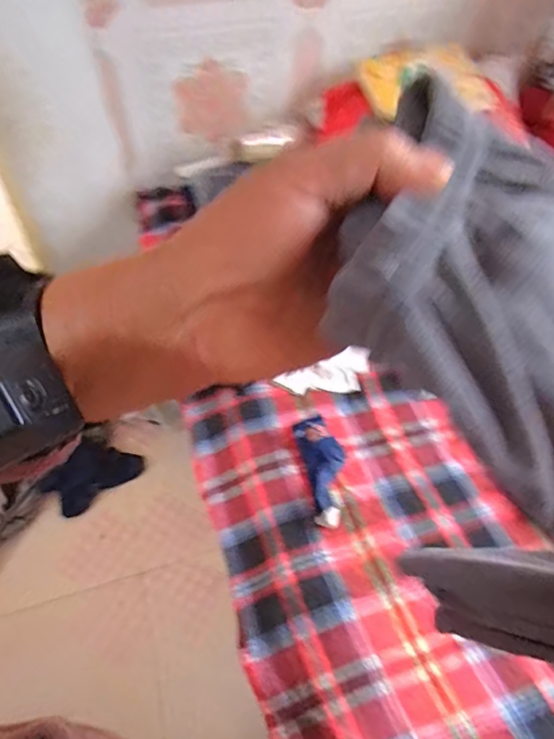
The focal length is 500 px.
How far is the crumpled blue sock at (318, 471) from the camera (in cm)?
84.5
